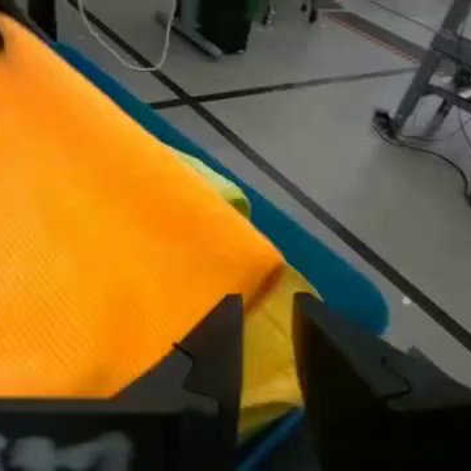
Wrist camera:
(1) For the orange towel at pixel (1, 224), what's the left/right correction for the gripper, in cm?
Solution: 9.8 cm to the left, approximately.
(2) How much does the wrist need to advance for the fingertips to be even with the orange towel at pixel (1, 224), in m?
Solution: About 0.060 m along the axis.
